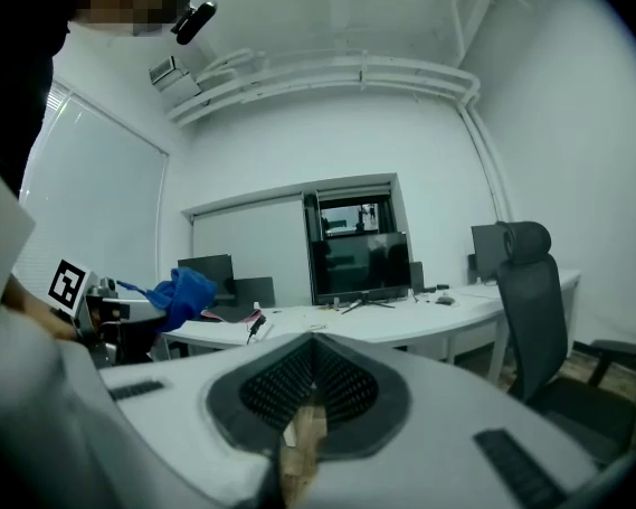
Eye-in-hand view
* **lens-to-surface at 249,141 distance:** 146.3 cm
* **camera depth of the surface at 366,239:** 103.7 cm
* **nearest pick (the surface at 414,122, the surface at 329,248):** the surface at 329,248
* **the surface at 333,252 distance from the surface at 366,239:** 21.9 cm
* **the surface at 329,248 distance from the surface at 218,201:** 120.7 cm
